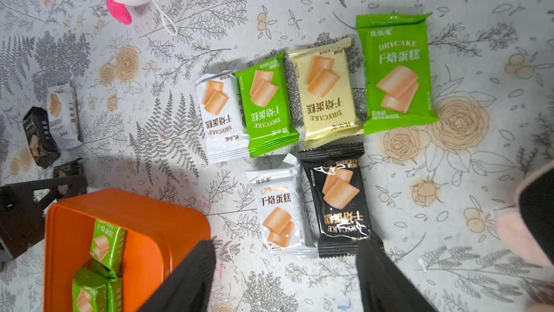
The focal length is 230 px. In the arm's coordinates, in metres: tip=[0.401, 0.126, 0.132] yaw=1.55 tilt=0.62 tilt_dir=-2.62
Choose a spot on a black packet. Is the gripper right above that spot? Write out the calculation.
Black packet: at (345, 225)
Going straight down, the gripper lands at: (327, 196)
Offset right in the image ≈ 0.013 m
Offset up in the image ≈ -0.021 m
Image right, in the arm's axes = (cos(yaw), sin(yaw)) = (cos(1.55), sin(1.55)) = (0.021, 1.000)
Image up, in the arm's axes = (-sin(yaw), cos(yaw)) = (-1.000, 0.021)
Move = offset right × image right + offset up × image up = 0.013 × (0.021, 1.000) + (-0.021) × (-1.000, 0.021) = (0.021, 0.013) m
Goal = tip + move = (0.401, 0.126) + (0.021, 0.013) = (0.422, 0.139) m
Length of the move = √(0.021² + 0.013²) = 0.025 m
Lined up (within 0.02 m)? 0.025 ≥ 0.02, so no
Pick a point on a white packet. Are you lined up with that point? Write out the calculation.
White packet: at (225, 129)
Going straight down, the gripper lands at: (327, 196)
Offset right in the image ≈ -0.102 m
Offset up in the image ≈ 0.051 m
Image right, in the arm's axes = (cos(yaw), sin(yaw)) = (cos(1.55), sin(1.55)) = (0.021, 1.000)
Image up, in the arm's axes = (-sin(yaw), cos(yaw)) = (-1.000, 0.021)
Move = offset right × image right + offset up × image up = -0.102 × (0.021, 1.000) + 0.051 × (-1.000, 0.021) = (-0.053, -0.101) m
Goal = tip + move = (0.401, 0.126) + (-0.053, -0.101) = (0.348, 0.025) m
Length of the move = √((-0.053)² + (-0.101)²) = 0.114 m
Lined up (within 0.02 m)? 0.114 ≥ 0.02, so no
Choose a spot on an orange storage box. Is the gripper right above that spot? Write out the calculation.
Orange storage box: at (166, 229)
Going straight down, the gripper lands at: (327, 196)
Offset right in the image ≈ -0.147 m
Offset up in the image ≈ -0.036 m
Image right, in the arm's axes = (cos(yaw), sin(yaw)) = (cos(1.55), sin(1.55)) = (0.021, 1.000)
Image up, in the arm's axes = (-sin(yaw), cos(yaw)) = (-1.000, 0.021)
Move = offset right × image right + offset up × image up = -0.147 × (0.021, 1.000) + (-0.036) × (-1.000, 0.021) = (0.033, -0.148) m
Goal = tip + move = (0.401, 0.126) + (0.033, -0.148) = (0.434, -0.022) m
Length of the move = √(0.033² + (-0.148)²) = 0.152 m
Lined up (within 0.02 m)? 0.152 ≥ 0.02, so no
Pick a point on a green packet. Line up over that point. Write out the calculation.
Green packet: at (392, 34)
Going straight down, the gripper lands at: (327, 196)
Offset right in the image ≈ 0.051 m
Offset up in the image ≈ 0.116 m
Image right, in the arm's axes = (cos(yaw), sin(yaw)) = (cos(1.55), sin(1.55)) = (0.021, 1.000)
Image up, in the arm's axes = (-sin(yaw), cos(yaw)) = (-1.000, 0.021)
Move = offset right × image right + offset up × image up = 0.051 × (0.021, 1.000) + 0.116 × (-1.000, 0.021) = (-0.115, 0.053) m
Goal = tip + move = (0.401, 0.126) + (-0.115, 0.053) = (0.286, 0.179) m
Length of the move = √((-0.115)² + 0.053²) = 0.127 m
Already lined up (within 0.02 m)? 0.127 ≥ 0.02, so no
